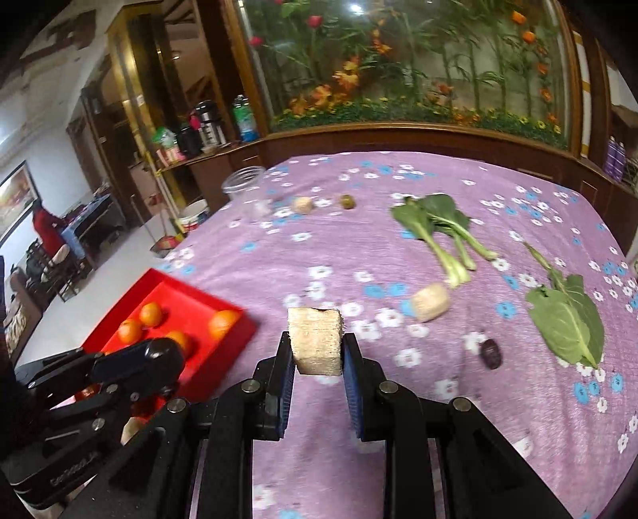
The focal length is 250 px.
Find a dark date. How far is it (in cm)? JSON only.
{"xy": [491, 353], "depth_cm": 15.7}
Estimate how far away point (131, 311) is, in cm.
30.6
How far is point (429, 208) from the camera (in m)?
0.310
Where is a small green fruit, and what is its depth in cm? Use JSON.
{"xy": [347, 201], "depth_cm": 38.2}
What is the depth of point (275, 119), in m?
1.256
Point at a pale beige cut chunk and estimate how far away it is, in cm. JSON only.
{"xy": [316, 341], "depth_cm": 10.5}
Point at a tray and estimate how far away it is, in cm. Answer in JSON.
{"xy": [223, 343], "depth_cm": 20.7}
